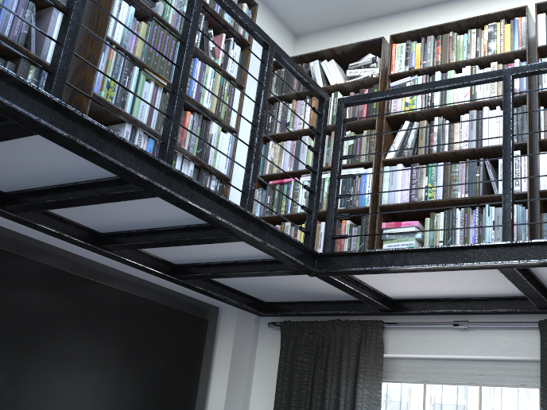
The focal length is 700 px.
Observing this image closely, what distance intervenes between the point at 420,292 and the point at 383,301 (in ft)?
0.84

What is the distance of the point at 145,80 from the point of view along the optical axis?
3.46m

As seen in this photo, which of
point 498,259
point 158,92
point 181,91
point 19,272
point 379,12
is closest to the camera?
point 181,91

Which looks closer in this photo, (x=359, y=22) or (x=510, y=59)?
(x=510, y=59)

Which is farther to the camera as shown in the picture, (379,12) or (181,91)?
(379,12)

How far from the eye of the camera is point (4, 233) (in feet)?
10.3

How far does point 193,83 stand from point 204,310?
137 cm

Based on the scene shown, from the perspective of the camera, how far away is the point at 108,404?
3569 mm

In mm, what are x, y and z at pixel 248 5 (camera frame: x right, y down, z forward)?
(-151, -1209, 4275)

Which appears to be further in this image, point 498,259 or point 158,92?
point 158,92

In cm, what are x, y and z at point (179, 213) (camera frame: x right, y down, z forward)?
(-39, 3, 294)

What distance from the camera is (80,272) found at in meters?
3.48

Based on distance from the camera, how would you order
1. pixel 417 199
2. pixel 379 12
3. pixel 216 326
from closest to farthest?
pixel 417 199, pixel 216 326, pixel 379 12

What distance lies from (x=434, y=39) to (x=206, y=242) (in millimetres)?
2084

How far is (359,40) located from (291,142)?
0.95 meters

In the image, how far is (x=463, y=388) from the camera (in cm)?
381

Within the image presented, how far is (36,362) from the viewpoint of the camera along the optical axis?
10.6 ft

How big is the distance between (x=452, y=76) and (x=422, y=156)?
52 cm

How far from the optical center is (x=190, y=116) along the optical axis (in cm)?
369

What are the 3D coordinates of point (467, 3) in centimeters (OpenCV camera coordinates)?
(126, -131, 449)

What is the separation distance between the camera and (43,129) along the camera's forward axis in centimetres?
208

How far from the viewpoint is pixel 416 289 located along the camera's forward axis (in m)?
3.71

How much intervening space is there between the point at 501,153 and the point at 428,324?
1022mm
